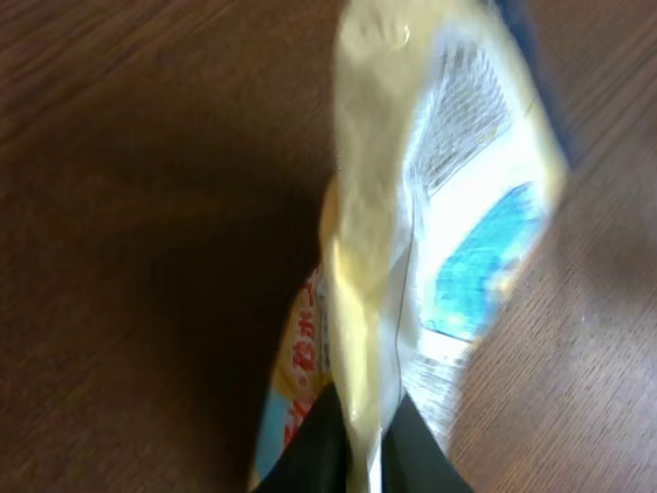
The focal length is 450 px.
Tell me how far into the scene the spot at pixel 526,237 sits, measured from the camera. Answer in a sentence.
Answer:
In camera coordinates, the spot at pixel 526,237 has a depth of 20.1 cm.
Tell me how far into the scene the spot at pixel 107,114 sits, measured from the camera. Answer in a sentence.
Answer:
In camera coordinates, the spot at pixel 107,114 has a depth of 17.3 cm.
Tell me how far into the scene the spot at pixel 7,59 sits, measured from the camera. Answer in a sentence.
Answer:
In camera coordinates, the spot at pixel 7,59 has a depth of 16.8 cm.
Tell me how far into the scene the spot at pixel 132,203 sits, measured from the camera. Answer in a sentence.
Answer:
In camera coordinates, the spot at pixel 132,203 has a depth of 17.1 cm.
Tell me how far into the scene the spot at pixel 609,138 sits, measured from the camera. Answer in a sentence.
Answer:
In camera coordinates, the spot at pixel 609,138 has a depth of 21.8 cm.
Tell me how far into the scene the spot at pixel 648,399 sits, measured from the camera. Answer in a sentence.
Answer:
In camera coordinates, the spot at pixel 648,399 has a depth of 20.5 cm.
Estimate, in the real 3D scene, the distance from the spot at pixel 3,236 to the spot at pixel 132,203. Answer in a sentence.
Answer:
Measured point to point, the spot at pixel 3,236 and the spot at pixel 132,203 are 4.2 cm apart.
